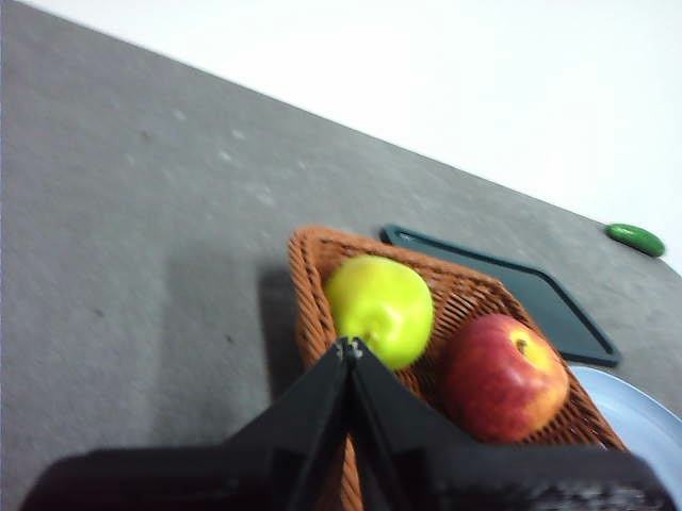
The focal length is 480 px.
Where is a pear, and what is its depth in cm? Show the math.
Position in the image: (382, 307)
Opposite edges: (331, 275), (430, 336)
Size in pixels = sqrt((430 - 331)^2 + (336 - 275)^2) = 116 px
Real size: about 7.0 cm
Depth = focal length * real size / size in pixels = 480 * 7.0 / 116 = 29.0 cm
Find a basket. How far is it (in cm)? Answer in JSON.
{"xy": [309, 281], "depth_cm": 27.7}
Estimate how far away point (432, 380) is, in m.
0.333
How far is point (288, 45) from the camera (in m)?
0.692
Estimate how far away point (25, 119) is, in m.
0.385
